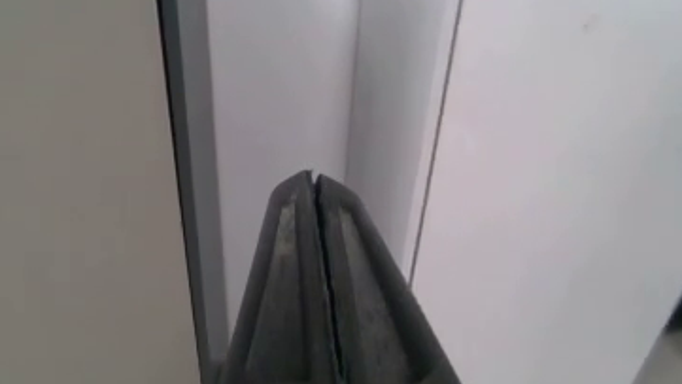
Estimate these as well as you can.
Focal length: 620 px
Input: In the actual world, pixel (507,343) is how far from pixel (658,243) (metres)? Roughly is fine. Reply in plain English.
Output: The distance from pixel (507,343) to pixel (658,243) is 0.15 metres.
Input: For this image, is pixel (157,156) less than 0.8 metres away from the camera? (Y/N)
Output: Y
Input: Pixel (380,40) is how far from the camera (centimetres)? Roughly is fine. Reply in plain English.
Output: Along the camera's viewing axis, pixel (380,40) is 58 centimetres out.
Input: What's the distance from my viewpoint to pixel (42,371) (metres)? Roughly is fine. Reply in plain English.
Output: From the lens, pixel (42,371) is about 0.56 metres away.
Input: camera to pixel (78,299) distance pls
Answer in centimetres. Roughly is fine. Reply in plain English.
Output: From where the picture was taken, pixel (78,299) is about 51 centimetres away.
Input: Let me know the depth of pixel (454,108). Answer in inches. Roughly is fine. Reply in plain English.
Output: Pixel (454,108) sits 17 inches from the camera.
